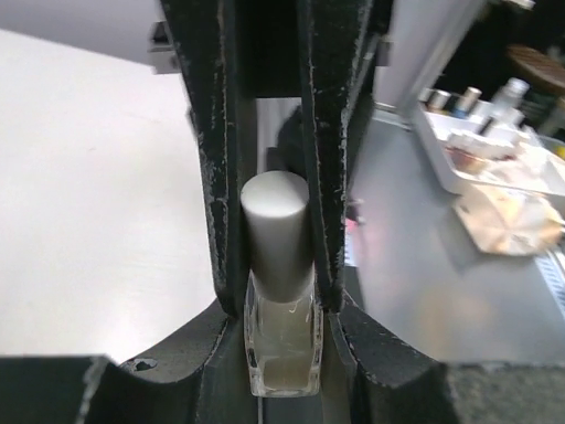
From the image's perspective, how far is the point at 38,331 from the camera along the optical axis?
39.1 centimetres

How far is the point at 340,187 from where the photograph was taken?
9.0 centimetres

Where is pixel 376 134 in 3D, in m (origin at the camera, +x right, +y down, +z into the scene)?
(0.170, -0.139, 0.783)

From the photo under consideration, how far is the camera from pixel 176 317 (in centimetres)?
44.3

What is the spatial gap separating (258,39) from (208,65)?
46mm

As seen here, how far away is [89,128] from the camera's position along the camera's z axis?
0.576 m

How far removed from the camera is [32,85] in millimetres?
594

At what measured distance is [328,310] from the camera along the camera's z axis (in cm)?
10.4

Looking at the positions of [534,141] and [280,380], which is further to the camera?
[534,141]

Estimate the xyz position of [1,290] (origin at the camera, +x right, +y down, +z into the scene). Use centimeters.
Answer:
(-26.4, 7.4, 40.5)

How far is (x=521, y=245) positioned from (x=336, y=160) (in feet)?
2.228

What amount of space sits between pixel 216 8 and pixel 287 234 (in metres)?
0.047

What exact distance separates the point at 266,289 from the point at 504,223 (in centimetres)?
62.1

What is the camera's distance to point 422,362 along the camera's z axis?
7.6cm

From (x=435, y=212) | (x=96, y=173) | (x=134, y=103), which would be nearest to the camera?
(x=96, y=173)

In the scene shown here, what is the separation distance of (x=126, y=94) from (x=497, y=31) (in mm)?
1793

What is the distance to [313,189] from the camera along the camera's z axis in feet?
0.297

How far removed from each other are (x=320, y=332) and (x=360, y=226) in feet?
1.699

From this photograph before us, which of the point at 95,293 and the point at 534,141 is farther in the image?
the point at 534,141

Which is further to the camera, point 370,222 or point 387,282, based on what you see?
point 370,222

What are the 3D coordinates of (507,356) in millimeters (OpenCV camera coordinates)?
(290, 186, 542)

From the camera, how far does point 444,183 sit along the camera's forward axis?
0.736 metres

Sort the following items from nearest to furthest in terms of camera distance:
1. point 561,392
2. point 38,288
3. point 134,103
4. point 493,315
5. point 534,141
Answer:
point 561,392 → point 38,288 → point 493,315 → point 134,103 → point 534,141
